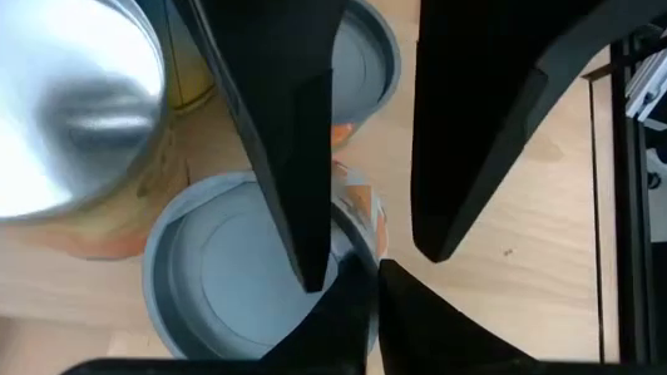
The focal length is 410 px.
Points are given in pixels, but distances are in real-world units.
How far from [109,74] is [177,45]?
56 mm

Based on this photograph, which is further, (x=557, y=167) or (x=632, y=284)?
(x=632, y=284)

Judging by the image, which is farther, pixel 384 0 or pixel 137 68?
pixel 384 0

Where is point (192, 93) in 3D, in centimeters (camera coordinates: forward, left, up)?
(18.4, 6.4, 4.2)

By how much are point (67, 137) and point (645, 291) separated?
1.230ft

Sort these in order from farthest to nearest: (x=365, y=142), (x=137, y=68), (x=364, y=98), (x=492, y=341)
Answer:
(x=365, y=142)
(x=364, y=98)
(x=137, y=68)
(x=492, y=341)

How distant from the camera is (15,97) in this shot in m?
0.092

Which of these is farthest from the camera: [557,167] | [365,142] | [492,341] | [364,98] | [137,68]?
[557,167]

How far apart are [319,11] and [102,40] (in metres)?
0.069

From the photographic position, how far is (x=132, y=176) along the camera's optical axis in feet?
0.324

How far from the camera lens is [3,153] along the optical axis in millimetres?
88

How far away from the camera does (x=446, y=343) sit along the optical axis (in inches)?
2.46

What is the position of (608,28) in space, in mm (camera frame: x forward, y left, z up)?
(70, -47, 27)

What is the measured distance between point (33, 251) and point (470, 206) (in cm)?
17.4

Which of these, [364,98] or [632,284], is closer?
[364,98]

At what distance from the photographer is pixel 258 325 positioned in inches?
4.54

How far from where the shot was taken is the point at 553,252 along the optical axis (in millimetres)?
236

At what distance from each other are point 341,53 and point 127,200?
0.104 m

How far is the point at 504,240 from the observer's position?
9.05 inches

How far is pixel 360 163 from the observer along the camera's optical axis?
0.218m

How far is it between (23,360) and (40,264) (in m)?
0.065

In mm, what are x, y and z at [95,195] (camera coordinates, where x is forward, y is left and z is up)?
(91, 54, -2)

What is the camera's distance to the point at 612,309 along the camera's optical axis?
295mm
